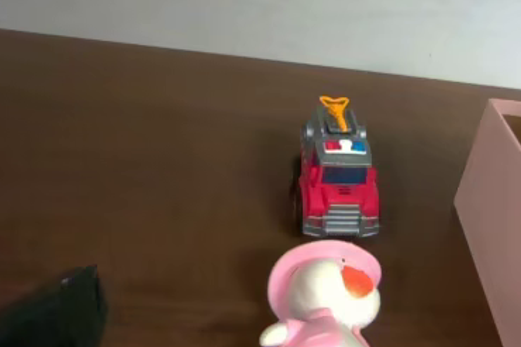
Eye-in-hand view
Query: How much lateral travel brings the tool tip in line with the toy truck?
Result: Right by 1.0 cm
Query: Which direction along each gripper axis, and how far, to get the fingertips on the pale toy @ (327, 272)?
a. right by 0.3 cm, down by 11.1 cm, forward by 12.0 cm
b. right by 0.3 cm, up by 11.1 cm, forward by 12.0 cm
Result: a
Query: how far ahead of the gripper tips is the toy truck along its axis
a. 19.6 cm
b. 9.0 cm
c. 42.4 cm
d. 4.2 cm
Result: a
